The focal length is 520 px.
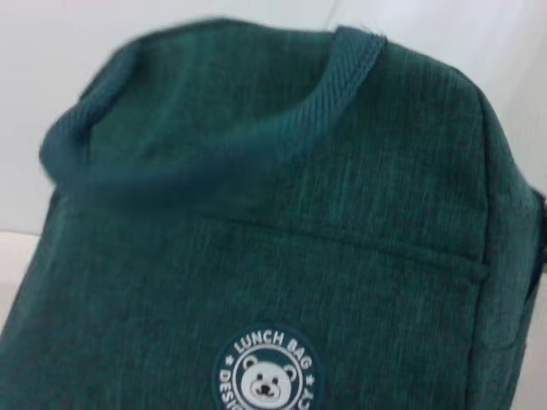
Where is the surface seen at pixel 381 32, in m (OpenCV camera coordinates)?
(0.169, -0.263, 0.782)

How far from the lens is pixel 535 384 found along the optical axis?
1.533m

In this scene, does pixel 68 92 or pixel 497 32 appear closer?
pixel 68 92

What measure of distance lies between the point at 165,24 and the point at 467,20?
0.743m

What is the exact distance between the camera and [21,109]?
1.345ft

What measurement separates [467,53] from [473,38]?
0.101 feet

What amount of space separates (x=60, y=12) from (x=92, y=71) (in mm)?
56

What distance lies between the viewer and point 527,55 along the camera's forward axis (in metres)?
1.483

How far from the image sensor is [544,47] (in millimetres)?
1581

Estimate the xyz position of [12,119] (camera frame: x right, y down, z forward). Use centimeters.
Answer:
(-19.8, -6.9, 40.8)

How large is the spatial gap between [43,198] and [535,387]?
1.544 m

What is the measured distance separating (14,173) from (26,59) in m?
0.095

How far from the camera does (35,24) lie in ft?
1.271

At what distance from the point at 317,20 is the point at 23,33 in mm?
371

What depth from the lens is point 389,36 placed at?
31.78 inches

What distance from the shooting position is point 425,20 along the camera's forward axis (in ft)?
2.872

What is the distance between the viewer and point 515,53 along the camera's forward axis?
4.507 feet

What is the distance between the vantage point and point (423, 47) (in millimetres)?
920

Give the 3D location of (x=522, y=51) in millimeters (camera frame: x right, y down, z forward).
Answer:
(685, -421, 1416)
